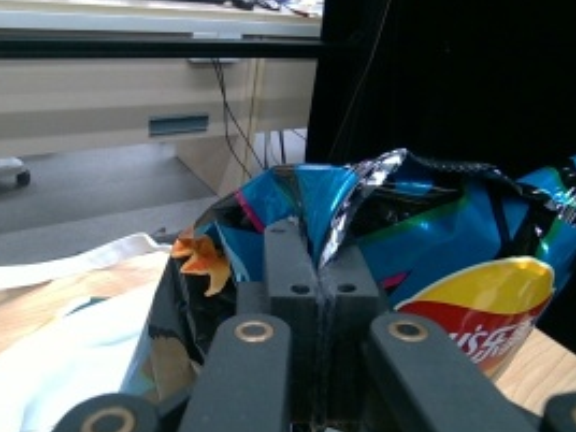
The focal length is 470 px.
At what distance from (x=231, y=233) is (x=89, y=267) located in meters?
0.398

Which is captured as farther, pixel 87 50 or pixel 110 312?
pixel 87 50

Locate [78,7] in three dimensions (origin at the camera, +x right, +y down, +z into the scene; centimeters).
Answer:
(-53.1, -52.8, 115.8)

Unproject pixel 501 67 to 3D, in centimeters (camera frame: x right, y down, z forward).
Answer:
(55.5, -38.6, 126.3)

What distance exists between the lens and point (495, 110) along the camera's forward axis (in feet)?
4.255

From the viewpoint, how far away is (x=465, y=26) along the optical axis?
1.328m

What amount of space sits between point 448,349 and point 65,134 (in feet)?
4.811

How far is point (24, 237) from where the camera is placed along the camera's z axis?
4.780 feet

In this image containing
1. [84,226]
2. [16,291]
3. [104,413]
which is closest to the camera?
[104,413]

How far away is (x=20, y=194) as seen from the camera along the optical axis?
168.4 centimetres

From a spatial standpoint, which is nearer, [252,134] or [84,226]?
[84,226]

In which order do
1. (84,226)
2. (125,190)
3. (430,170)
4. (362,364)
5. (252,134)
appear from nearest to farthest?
(362,364)
(430,170)
(84,226)
(252,134)
(125,190)

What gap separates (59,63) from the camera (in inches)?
48.54

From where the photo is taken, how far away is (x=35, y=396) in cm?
30.2

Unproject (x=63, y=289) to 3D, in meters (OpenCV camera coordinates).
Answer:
(-0.228, 0.074, 0.456)

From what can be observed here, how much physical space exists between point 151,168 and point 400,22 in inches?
46.49

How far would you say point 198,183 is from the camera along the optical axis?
197.6 centimetres

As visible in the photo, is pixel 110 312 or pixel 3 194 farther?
pixel 3 194

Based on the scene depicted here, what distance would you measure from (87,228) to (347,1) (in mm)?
1095

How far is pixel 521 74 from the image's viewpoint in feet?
4.023

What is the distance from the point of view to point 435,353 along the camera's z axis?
67 millimetres

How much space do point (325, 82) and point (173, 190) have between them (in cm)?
79.7

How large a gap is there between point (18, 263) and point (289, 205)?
1.464 meters
